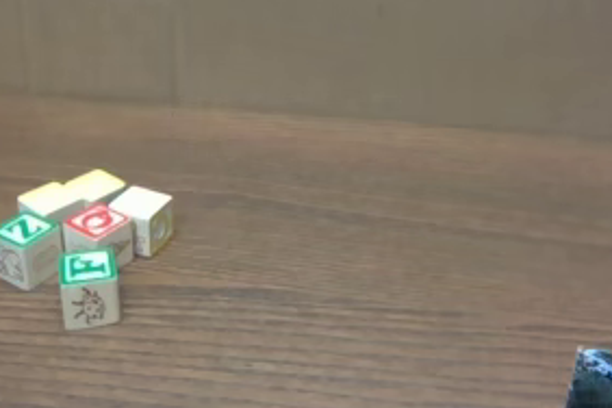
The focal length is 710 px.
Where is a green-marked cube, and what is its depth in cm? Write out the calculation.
Location: (27, 239)
Edges: (26, 215), (26, 289)
Apparent size = 289 - 215 = 74 px
Actual size ≈ 4.3 cm
Distance = focal length × actual size / apparent size = 710 × 4.3 / 74 = 41.3 cm
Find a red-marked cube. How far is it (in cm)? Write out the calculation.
Location: (100, 226)
Edges: (66, 222), (131, 241)
Apparent size = √((131 - 66)² + (241 - 222)²) = 68 px
Actual size ≈ 4.0 cm
Distance = focal length × actual size / apparent size = 710 × 4.0 / 68 = 41.8 cm
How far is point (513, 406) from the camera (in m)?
0.33
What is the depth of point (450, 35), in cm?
58.3
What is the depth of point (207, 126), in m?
0.61
